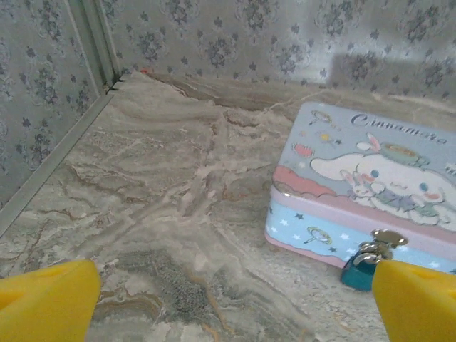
approach-axis distance from the fingertips to the shackle near 367,258: 89mm
the shackle near 367,258 left-right relation to gripper: right
